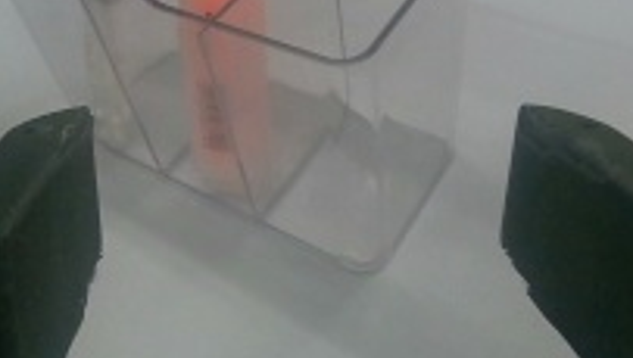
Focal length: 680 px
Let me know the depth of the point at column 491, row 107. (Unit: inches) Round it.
Its depth is about 10 in.
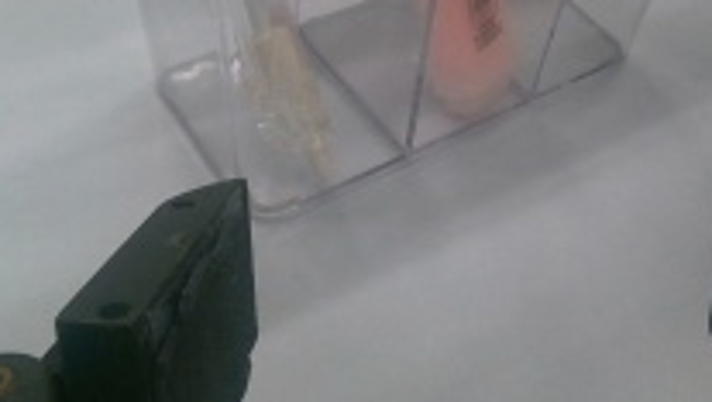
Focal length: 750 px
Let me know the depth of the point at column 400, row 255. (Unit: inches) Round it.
Its depth is about 7 in.
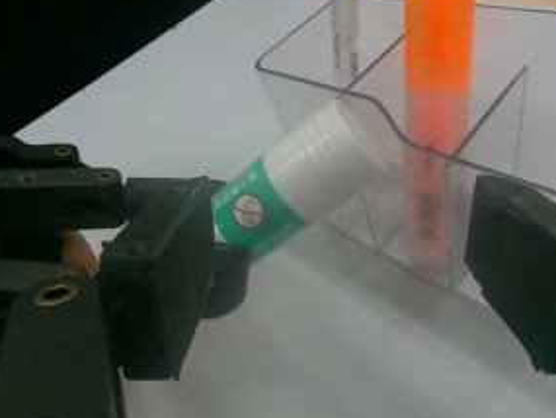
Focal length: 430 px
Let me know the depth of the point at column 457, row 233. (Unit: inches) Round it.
Its depth is about 6 in.
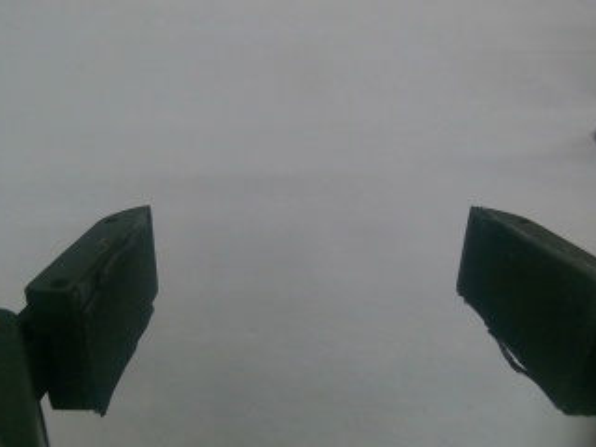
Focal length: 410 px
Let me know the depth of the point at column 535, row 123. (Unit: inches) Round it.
Its depth is about 9 in.
